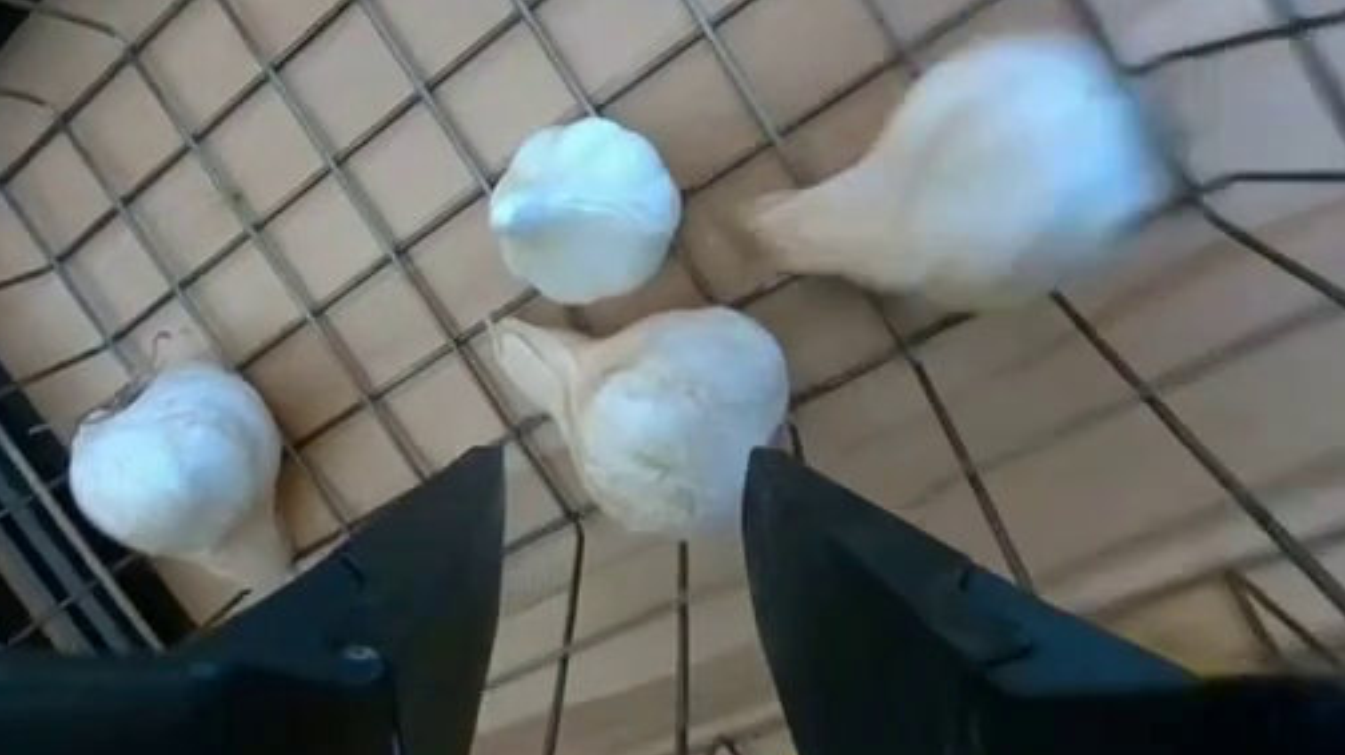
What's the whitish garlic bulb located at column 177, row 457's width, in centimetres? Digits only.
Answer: 5
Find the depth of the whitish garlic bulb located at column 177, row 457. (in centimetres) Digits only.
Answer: 19
